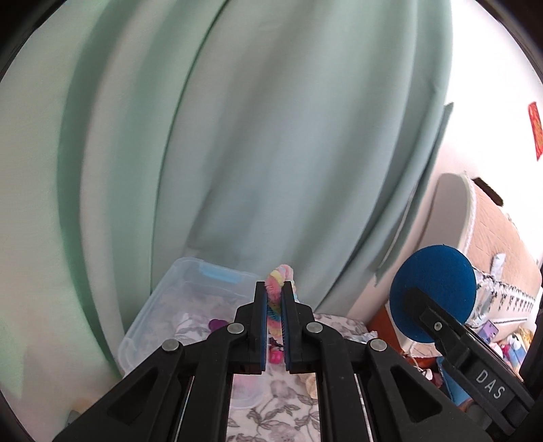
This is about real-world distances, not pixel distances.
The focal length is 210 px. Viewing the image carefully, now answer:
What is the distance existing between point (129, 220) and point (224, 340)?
380mm

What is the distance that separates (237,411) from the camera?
28.9 centimetres

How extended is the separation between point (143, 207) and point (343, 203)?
41.8 centimetres

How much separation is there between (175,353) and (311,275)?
1.552ft

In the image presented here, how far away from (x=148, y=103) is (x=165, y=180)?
16.7 centimetres

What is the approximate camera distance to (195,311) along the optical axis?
1.643 ft

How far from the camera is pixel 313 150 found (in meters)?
0.383

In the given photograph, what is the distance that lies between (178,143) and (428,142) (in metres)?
0.541

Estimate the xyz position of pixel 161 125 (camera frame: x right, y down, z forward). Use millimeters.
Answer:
(-202, -199, 309)

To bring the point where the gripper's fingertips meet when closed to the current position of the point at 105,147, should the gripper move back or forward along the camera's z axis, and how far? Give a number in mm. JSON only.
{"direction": "forward", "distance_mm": 64}

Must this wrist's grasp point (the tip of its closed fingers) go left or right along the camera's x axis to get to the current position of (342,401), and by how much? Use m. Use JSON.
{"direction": "right", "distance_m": 0.022}

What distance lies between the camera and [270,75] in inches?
12.12

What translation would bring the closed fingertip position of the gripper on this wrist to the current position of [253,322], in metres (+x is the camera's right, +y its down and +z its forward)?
(-0.008, 0.006, -0.041)

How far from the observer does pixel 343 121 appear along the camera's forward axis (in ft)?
1.172

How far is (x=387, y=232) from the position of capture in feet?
1.499

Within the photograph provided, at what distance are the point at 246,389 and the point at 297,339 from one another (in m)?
0.382

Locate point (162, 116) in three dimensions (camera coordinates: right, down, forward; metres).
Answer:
(-0.197, -0.213, 0.300)

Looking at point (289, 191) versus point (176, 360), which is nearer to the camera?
point (176, 360)

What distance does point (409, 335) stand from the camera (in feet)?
0.467

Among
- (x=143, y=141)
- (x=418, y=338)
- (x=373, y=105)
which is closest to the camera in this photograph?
(x=418, y=338)

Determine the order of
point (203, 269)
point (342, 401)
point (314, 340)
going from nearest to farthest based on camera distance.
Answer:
point (342, 401) → point (314, 340) → point (203, 269)

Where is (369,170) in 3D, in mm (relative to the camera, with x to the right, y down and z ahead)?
(204, -131, 387)

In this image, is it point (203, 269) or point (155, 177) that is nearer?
point (155, 177)

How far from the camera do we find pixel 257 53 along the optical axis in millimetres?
287

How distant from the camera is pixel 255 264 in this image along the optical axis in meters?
0.503

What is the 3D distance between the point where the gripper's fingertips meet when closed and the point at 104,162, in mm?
266
